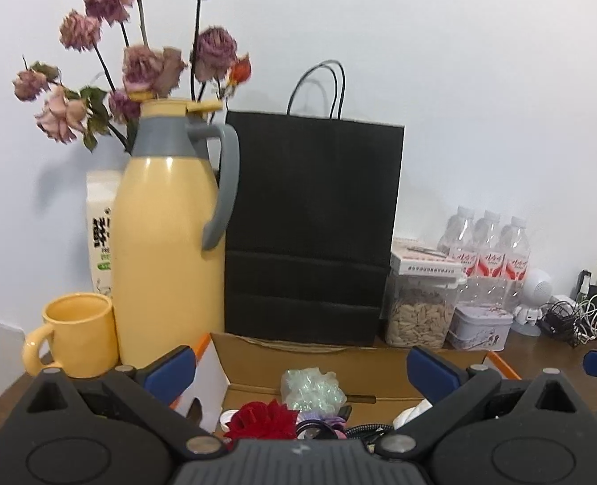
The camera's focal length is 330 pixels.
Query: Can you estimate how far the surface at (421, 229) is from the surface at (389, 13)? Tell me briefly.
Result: Roughly 16.4 inches in a straight line.
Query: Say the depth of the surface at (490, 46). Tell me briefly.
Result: Depth: 19.7 inches.
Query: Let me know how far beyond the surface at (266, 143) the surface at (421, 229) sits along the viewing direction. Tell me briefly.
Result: Roughly 5.1 inches farther from the camera.
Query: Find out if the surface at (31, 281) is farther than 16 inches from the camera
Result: Yep
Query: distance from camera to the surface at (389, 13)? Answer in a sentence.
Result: It's roughly 19.5 inches from the lens.
